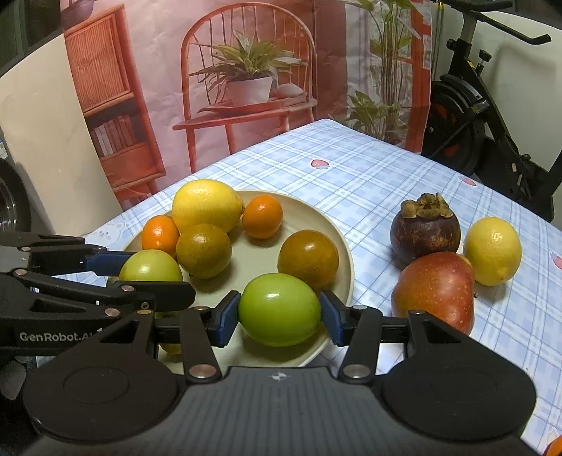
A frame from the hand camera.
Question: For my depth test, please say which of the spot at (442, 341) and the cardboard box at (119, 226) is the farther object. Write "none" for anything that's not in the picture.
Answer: none

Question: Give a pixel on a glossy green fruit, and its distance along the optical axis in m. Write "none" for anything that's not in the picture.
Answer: (279, 309), 0.124 m

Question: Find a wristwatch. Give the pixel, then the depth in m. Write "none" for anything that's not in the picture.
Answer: none

